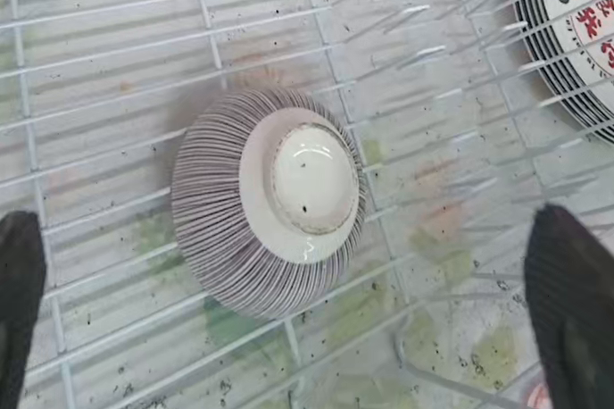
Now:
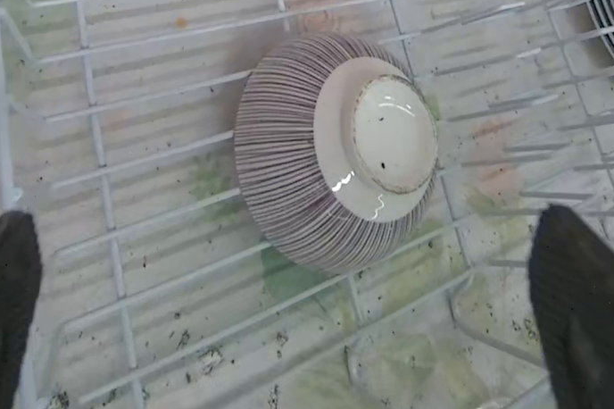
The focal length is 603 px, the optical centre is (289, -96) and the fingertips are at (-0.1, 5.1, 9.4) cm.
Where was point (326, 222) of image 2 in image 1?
[253, 268]
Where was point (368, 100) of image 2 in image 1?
[287, 148]
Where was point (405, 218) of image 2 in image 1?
[331, 258]
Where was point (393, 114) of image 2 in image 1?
[314, 160]
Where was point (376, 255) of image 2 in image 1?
[306, 297]
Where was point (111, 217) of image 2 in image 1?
[52, 277]
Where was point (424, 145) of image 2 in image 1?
[345, 187]
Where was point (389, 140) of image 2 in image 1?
[310, 185]
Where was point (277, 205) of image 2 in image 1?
[209, 254]
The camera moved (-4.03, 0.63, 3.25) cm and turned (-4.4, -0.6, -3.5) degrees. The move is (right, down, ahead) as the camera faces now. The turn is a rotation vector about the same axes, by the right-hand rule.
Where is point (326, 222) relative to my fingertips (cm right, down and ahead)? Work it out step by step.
Match in image 1: (253, 268)
Lens distortion: small
Without the rotation = (253, 268) rotated by (4.4, 0.6, 3.5) degrees = (241, 205)
Disparity in x = 241 − 326 = -85 px
Pixels from centre = 241 − 289 = -48 px
Depth = (focal length × move right − pixels from centre × move ahead) ÷ disparity = (603 × (-4.03) − (-48) × 3.25) ÷ (-85) = (-2430.09 − (-156)) ÷ (-85) = -2274.09 ÷ (-85) = 26.8 cm
Right of the camera ≈ 1.6 cm
Down from the camera ≈ 13.2 cm
Offset = (right, down, depth) − fingertips = (1.6, 13.2, 26.8) − (-0.1, 5.1, 9.4) = (1.7, 8.1, 17.4) cm
If I closed now, would that point be between the fingertips? no
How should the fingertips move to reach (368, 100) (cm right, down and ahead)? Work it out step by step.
Match in image 1: (287, 148)
Lens distortion: small
Without the rotation = (287, 148) rotated by (4.4, 0.6, 3.5) degrees = (280, 95)
Disparity in x = 280 − 368 = -88 px
Pixels from centre = 280 − 289 = -9 px
Depth = (focal length × move right − pixels from centre × move ahead) ÷ disparity = (603 × (-4.03) − (-9) × 3.25) ÷ (-88) = (-2430.09 − (-29.25)) ÷ (-88) = -2400.84 ÷ (-88) = 27.3 cm
Right of the camera ≈ 3.6 cm
Down from the camera ≈ 8.3 cm
Offset = (right, down, depth) − fingertips = (3.6, 8.3, 27.3) − (-0.1, 5.1, 9.4) = (3.7, 3.2, 17.9) cm
If I closed now, would that point be between the fingertips? no
